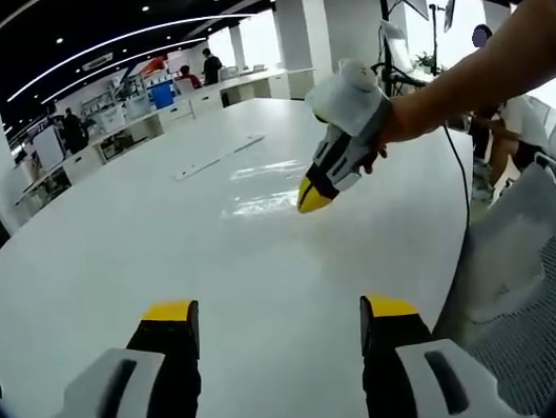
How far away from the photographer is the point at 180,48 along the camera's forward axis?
5.102 metres

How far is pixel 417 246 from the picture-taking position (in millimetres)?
267

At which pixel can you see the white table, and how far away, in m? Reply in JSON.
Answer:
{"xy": [146, 239], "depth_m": 0.363}

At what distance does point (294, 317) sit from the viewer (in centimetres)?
22.6

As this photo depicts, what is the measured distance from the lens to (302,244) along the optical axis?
1.021 feet

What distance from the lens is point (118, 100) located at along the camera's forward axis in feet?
15.229

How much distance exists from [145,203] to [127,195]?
0.119 meters

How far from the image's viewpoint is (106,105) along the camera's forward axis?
4.466 m

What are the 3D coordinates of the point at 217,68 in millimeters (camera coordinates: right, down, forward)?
(-1160, -2631, 3505)

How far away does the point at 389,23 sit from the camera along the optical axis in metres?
0.667

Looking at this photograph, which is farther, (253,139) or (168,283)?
(253,139)

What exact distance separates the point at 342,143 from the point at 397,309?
23.6 centimetres

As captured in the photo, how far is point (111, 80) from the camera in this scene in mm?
4293

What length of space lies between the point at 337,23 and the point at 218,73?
2848 mm

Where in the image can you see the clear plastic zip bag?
(267, 184)

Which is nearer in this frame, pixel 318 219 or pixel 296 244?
pixel 296 244

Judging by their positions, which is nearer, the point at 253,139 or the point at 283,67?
the point at 253,139

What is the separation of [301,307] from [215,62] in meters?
4.596

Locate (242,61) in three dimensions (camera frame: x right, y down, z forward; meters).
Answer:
(-1.030, -4.199, 5.325)
